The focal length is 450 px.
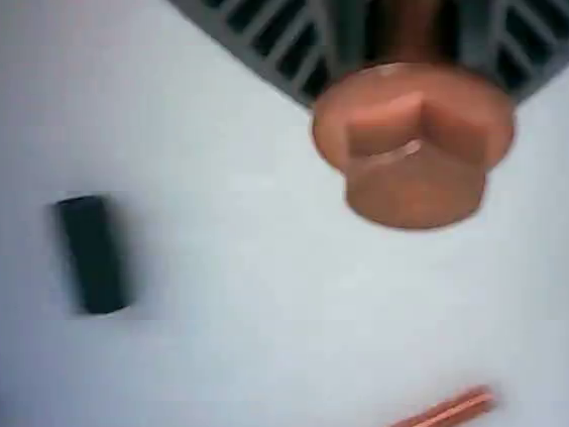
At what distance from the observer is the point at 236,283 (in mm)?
294

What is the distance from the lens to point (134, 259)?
0.988ft

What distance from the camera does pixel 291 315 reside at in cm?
28.8

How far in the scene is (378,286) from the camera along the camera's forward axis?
0.29 meters

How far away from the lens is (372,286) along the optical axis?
0.29 metres

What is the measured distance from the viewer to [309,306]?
11.35 inches

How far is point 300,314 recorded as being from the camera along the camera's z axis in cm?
28.8

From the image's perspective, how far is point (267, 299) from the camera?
291mm

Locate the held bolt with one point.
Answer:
[412,148]
